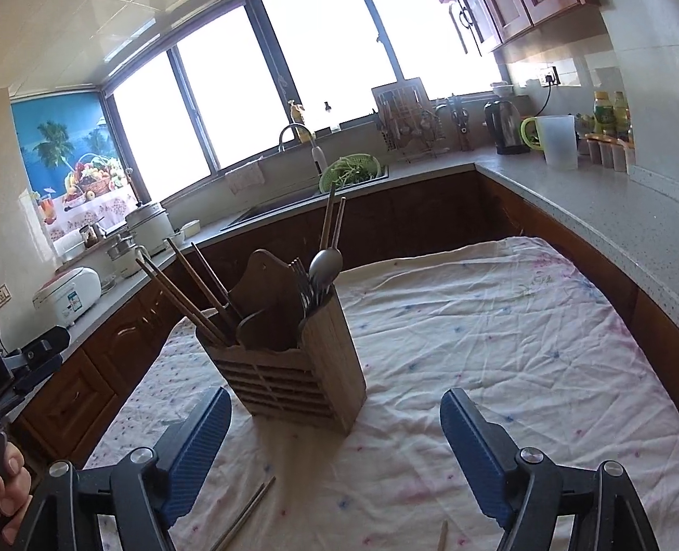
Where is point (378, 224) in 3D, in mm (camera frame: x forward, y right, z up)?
(1281, 156, 209)

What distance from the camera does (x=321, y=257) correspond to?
273 millimetres

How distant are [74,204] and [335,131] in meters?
1.685

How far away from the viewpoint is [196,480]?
0.249ft

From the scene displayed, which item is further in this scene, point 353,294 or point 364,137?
point 364,137

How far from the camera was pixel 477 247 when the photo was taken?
0.531 metres

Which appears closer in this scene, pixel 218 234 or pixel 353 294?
pixel 353 294

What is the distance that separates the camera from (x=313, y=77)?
5.519 ft

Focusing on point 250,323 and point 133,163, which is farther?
point 133,163

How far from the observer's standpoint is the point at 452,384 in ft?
1.032

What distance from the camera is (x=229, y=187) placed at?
1.864 meters

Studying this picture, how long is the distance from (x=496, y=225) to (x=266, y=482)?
107.0 cm

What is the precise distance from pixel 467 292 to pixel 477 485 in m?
0.415

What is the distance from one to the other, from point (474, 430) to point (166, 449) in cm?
9.2

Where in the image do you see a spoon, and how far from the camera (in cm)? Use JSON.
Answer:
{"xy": [325, 264], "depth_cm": 27.0}

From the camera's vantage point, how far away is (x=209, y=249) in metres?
1.431

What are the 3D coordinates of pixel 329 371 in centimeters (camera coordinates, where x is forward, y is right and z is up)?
(28.0, -0.9, -8.6)

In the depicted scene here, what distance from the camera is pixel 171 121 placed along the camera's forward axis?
1880 mm
